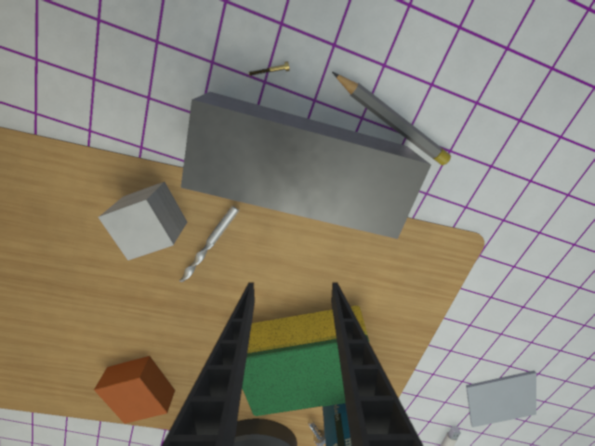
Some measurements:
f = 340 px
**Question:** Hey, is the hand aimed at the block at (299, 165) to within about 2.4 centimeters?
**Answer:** No.

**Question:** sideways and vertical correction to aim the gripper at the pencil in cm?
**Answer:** Move the gripper 6.5 centimeters right and 7.5 centimeters up.

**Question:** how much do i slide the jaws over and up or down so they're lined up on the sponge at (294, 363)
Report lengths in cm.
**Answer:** Translate 0.0 centimeters right and 10.5 centimeters down.

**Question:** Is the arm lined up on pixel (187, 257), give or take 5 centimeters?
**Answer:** No.

